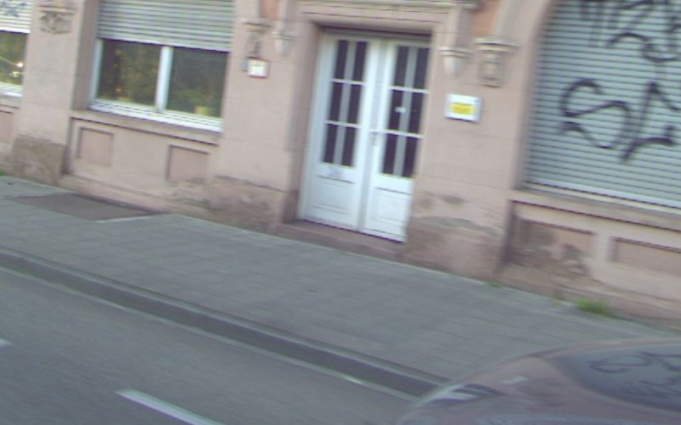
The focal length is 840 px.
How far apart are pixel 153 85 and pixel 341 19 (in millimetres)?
3260

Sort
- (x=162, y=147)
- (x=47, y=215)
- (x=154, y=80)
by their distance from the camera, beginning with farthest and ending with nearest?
(x=154, y=80)
(x=162, y=147)
(x=47, y=215)

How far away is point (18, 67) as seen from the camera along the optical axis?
40.5 feet

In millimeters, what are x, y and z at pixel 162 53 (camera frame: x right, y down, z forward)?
(-2277, -1966, 10574)

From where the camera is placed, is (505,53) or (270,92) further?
(270,92)

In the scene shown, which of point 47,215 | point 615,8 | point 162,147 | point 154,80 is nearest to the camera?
point 615,8

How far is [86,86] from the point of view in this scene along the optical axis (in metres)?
11.2

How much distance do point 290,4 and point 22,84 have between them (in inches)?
189

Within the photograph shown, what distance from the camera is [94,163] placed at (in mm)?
10994

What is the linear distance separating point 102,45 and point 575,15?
21.3 ft

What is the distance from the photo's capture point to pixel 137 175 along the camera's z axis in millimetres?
10564

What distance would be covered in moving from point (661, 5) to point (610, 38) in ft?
1.68

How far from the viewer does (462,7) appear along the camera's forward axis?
7997mm

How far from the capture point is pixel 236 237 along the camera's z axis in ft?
29.7

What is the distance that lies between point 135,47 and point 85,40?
2.31 ft

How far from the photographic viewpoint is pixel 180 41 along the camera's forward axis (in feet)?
34.3

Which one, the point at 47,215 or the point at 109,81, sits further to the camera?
the point at 109,81

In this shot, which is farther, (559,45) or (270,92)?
(270,92)

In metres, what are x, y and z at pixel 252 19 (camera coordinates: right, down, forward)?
(-1.01, -2.13, 9.42)

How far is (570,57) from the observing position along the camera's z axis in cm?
781

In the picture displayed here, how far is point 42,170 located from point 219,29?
3281mm

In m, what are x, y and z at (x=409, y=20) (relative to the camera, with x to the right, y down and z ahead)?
(0.70, -1.87, 8.37)

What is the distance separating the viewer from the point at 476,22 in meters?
8.02
